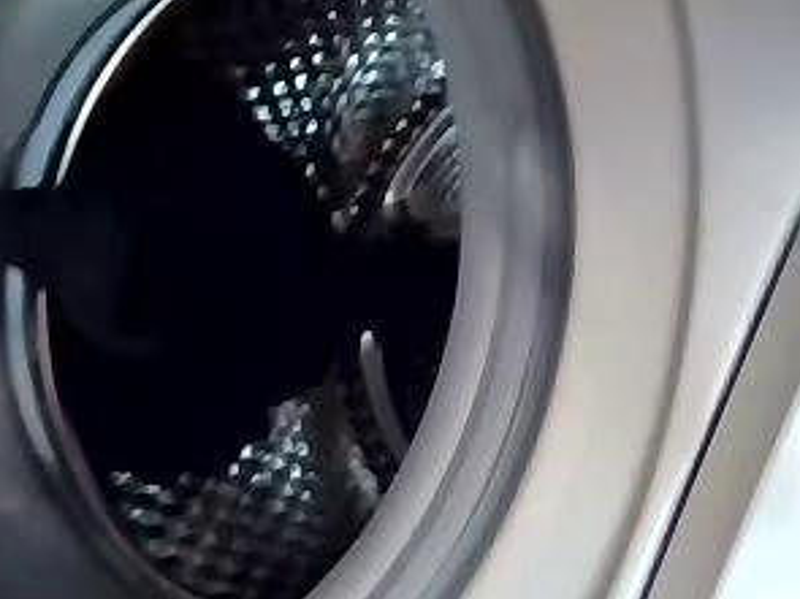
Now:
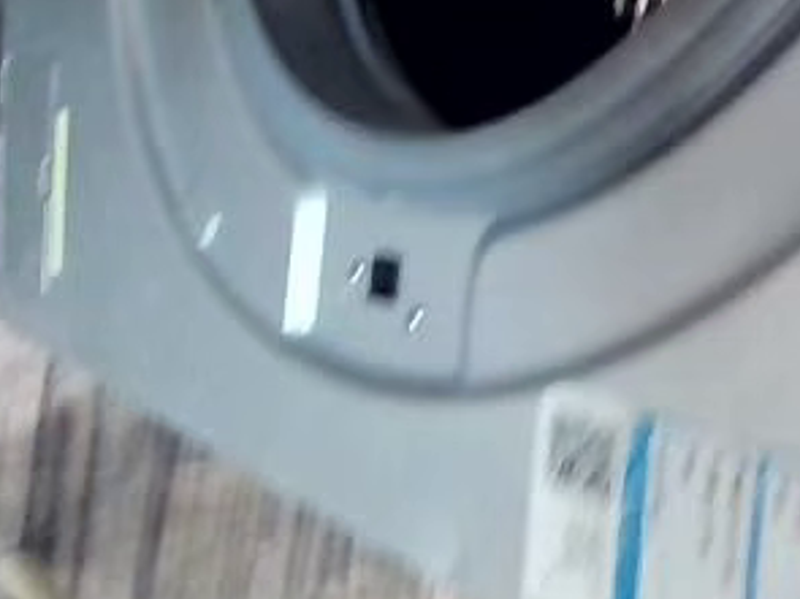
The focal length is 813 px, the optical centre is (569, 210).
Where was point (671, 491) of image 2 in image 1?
out of view
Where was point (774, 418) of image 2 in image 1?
out of view
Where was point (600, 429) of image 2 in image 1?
out of view
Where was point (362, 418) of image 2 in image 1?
out of view
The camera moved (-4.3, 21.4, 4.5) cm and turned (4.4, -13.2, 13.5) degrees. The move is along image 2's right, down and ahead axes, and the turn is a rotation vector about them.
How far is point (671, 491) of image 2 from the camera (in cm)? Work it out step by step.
Match in image 1: out of view, so can't triangulate
Depth ~ 18.1 cm
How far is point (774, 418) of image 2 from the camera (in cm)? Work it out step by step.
Match in image 1: out of view, so can't triangulate
Depth ~ 16.6 cm
